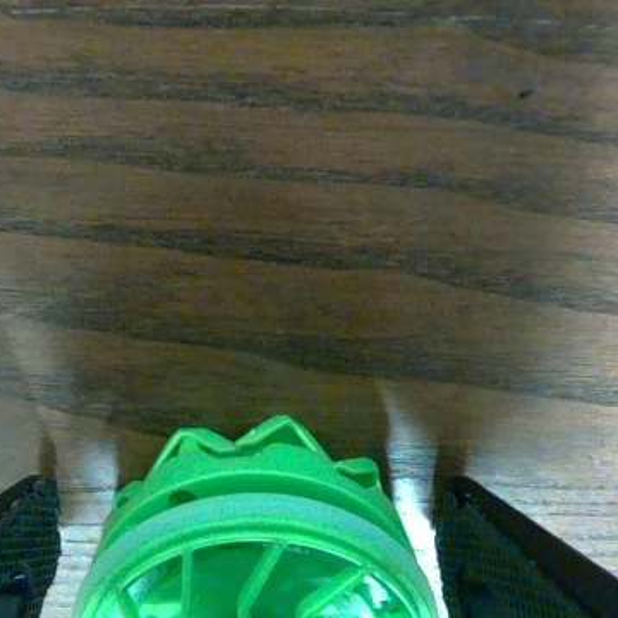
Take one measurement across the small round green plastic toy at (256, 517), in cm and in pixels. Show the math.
Physical span ~ 4.2 cm
Edge pixels: (109, 517), (397, 517)
Span in pixels = 397 - 109 = 288 px
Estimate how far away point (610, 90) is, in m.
0.073
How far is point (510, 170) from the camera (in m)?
0.076
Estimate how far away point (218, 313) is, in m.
0.084
